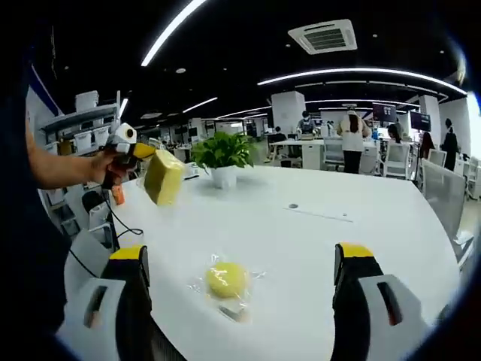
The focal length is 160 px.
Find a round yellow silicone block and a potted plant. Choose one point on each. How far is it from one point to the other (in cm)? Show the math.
Round yellow silicone block: at (226, 277), depth ≈ 26.6 cm
Potted plant: at (224, 152), depth ≈ 82.9 cm
Gap in the image plane ≈ 33.9 cm
Depth gap = 82.9 - 26.6 = 56.3 cm
Straight-line distance = √(gap in the image plane² + depth gap²) = √(33.9² + 56.3²) = 65.7 cm
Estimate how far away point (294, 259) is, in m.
0.339
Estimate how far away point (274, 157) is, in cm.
447.2
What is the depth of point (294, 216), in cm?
53.3
